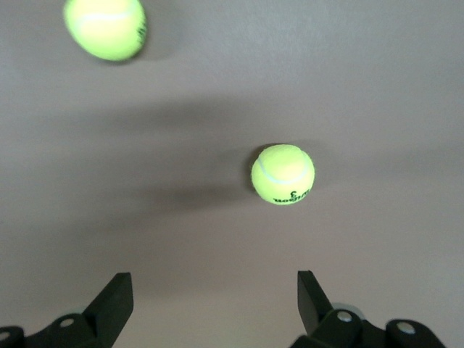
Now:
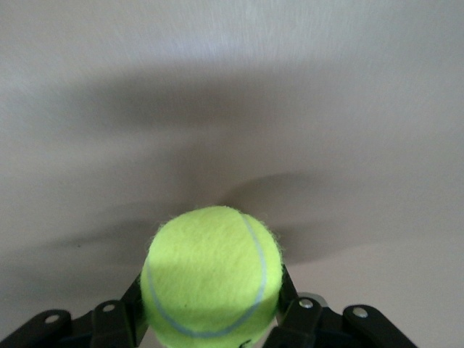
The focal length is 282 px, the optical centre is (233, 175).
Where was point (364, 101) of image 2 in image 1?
[368, 81]
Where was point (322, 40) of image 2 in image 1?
[351, 49]
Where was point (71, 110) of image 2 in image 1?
[224, 72]
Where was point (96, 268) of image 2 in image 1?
[214, 165]
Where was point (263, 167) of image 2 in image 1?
[315, 111]
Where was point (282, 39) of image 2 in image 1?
[333, 47]
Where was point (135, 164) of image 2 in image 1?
[250, 104]
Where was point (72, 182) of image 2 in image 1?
[214, 111]
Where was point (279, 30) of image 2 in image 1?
[332, 43]
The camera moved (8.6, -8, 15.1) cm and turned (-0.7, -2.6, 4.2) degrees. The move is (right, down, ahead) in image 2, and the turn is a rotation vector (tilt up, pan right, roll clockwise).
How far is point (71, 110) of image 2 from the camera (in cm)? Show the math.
In image 1: (224, 72)
Lens distortion: small
Without the rotation = (224, 72) rotated by (0.7, 2.6, -4.2) degrees = (229, 69)
Parallax in x = 229 - 71 = 158 px
Pixels from centre = 229 - 233 = -4 px
Depth = (focal length · move right - pixels from centre · move ahead) / parallax = (282 · 8.6 - (-4) · 15.1) / 158 = (2425.2 - (-60.4)) / 158 = 2485.6 / 158 = 15.7 cm
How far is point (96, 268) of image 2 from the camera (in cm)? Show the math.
In image 1: (214, 165)
Lens distortion: small
Without the rotation = (214, 165) rotated by (0.7, 2.6, -4.2) degrees = (226, 163)
Parallax in x = 226 - 96 = 130 px
Pixels from centre = 226 - 233 = -7 px
Depth = (focal length · move right - pixels from centre · move ahead) / parallax = (282 · 8.6 - (-7) · 15.1) / 130 = (2425.2 - (-105.7)) / 130 = 2530.9 / 130 = 19.5 cm
